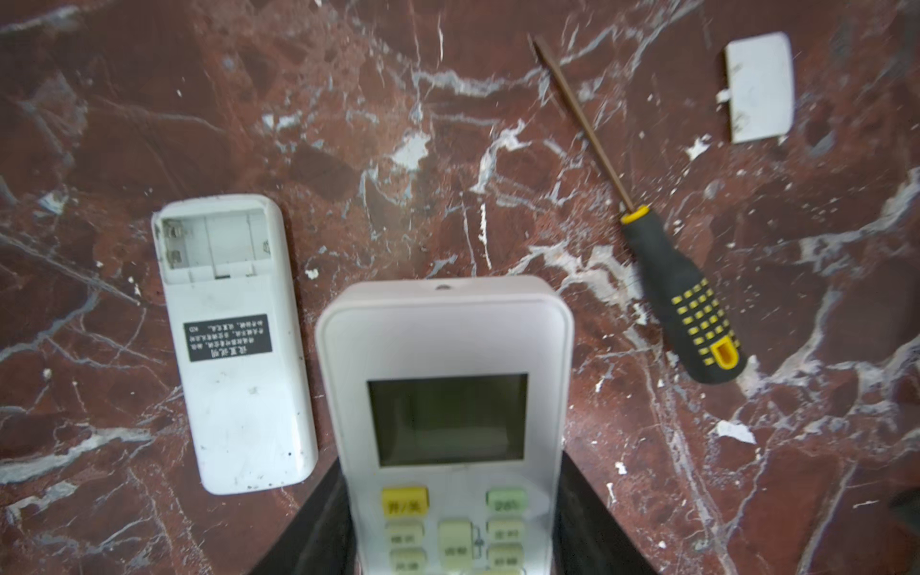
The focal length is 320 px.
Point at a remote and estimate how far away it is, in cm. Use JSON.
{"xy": [446, 328], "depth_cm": 6.6}
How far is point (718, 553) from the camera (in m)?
0.201
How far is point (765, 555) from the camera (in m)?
0.204
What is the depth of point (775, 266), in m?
0.189
